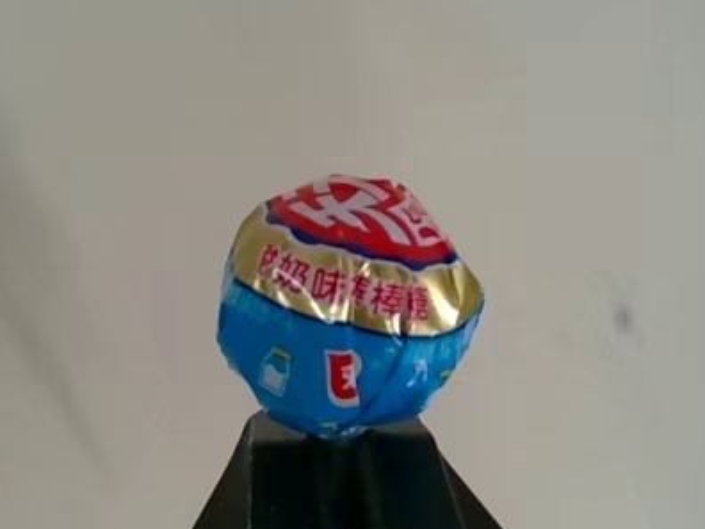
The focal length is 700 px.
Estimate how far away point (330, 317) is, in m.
0.074
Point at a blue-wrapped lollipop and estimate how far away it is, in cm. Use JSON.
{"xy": [353, 303], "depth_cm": 7.5}
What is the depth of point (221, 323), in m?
0.085
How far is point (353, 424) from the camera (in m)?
0.079
